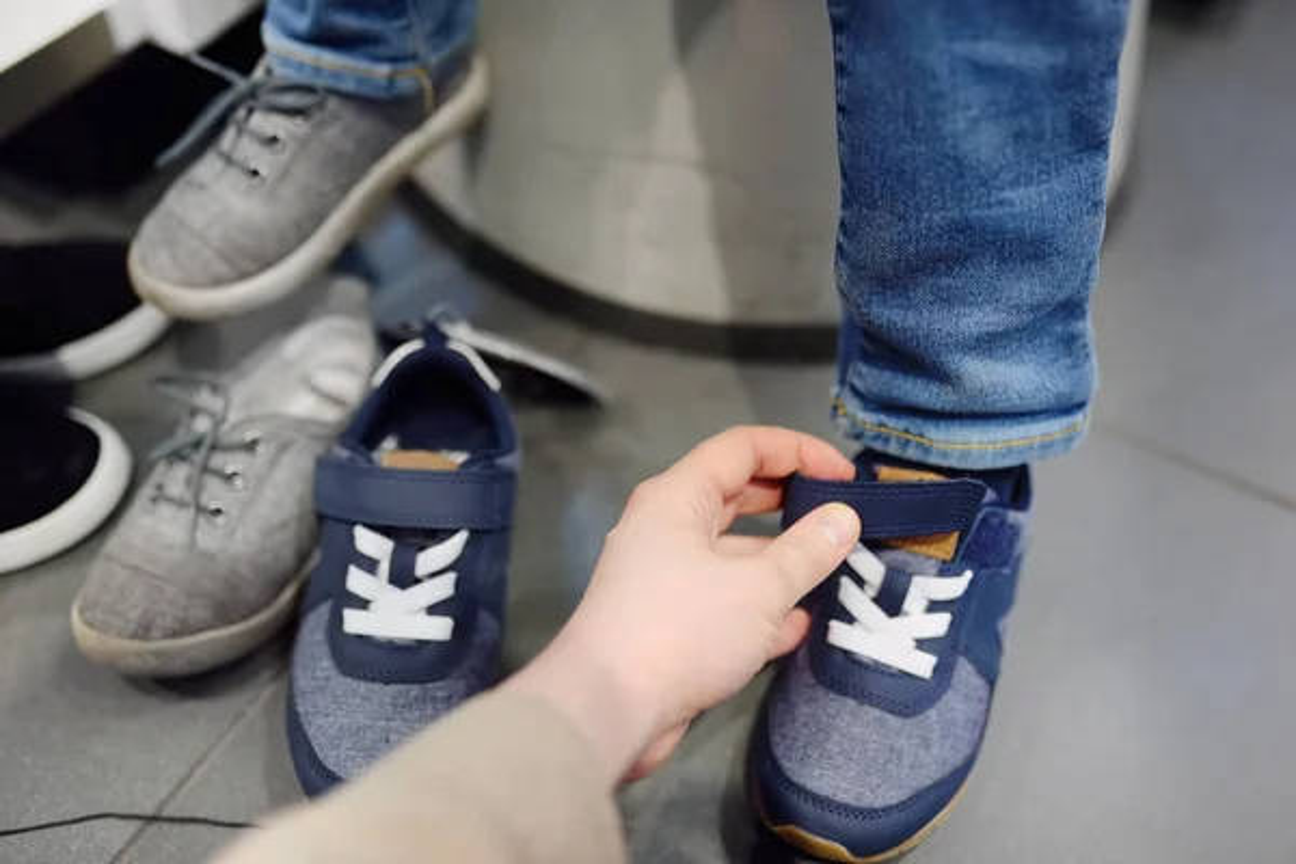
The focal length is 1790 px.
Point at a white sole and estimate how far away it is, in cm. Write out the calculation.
Pixel: (331, 225)
Opposite edges: (176, 316), (487, 96)
Size in the image = sqrt((487 - 176)^2 + (316 - 96)^2) = 381 px
Actual size ≈ 15.8 cm
Depth = focal length * actual size / size in the image = 1790 * 15.8 / 381 = 74.2 cm
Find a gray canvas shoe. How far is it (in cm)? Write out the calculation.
Pixel: (227, 506)
Opposite edges: (128, 670), (361, 286)
Size in the image = sqrt((361 - 128)^2 + (670 - 286)^2) = 449 px
Actual size ≈ 17.6 cm
Depth = focal length * actual size / size in the image = 1790 * 17.6 / 449 = 70.2 cm
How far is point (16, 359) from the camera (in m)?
0.82
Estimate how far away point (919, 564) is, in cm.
64.0
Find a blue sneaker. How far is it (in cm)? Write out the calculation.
Pixel: (405, 562)
Opposite edges: (331, 787), (456, 342)
Size in the image = sqrt((456 - 331)^2 + (787 - 342)^2) = 462 px
Actual size ≈ 17.1 cm
Depth = focal length * actual size / size in the image = 1790 * 17.1 / 462 = 66.3 cm
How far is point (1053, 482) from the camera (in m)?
0.77
